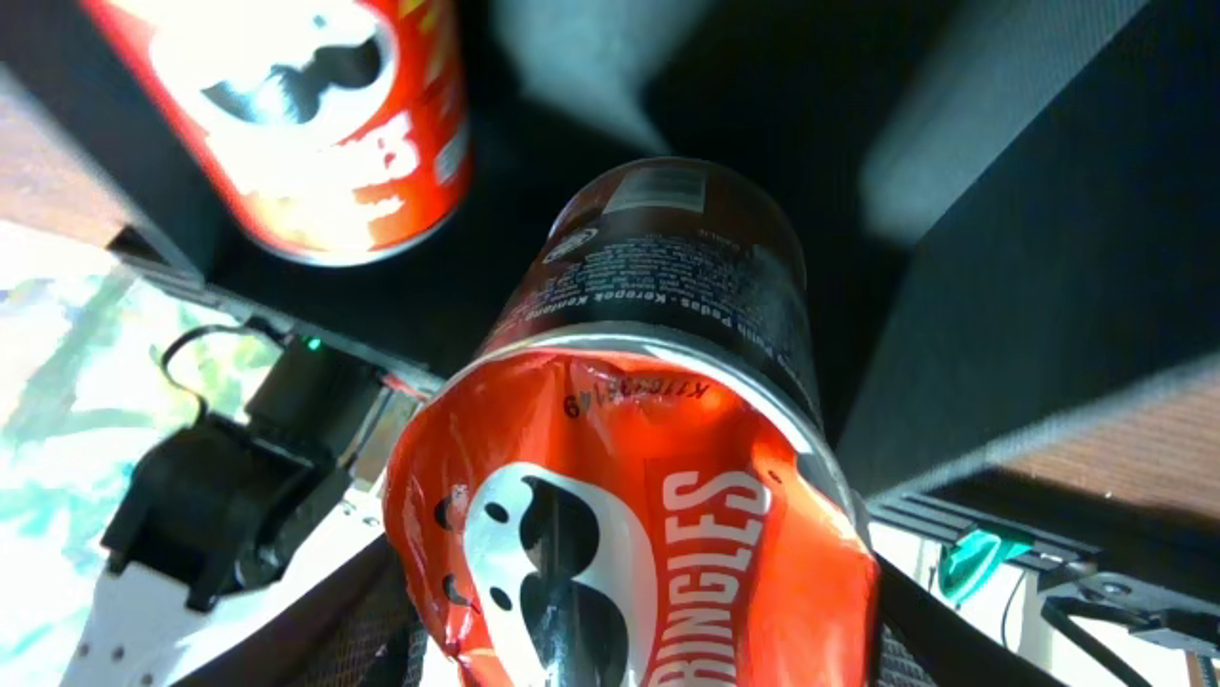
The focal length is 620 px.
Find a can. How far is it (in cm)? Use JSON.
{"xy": [624, 533], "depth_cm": 7.4}
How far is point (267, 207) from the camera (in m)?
0.136
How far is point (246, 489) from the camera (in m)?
0.314
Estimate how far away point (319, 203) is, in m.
0.134
